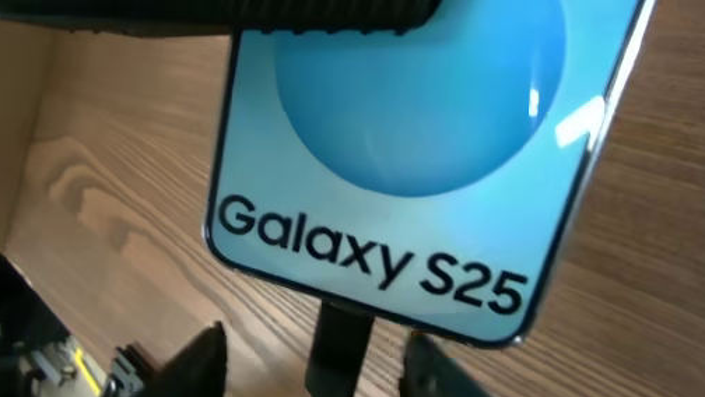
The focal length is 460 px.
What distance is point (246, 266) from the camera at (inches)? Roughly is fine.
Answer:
4 inches
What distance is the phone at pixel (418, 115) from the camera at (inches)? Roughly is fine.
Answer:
3 inches
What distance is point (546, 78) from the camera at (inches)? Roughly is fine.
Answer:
3 inches
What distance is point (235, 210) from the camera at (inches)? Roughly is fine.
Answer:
4 inches
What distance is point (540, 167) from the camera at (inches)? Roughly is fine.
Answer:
3 inches
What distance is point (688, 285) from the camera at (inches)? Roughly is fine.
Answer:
10 inches
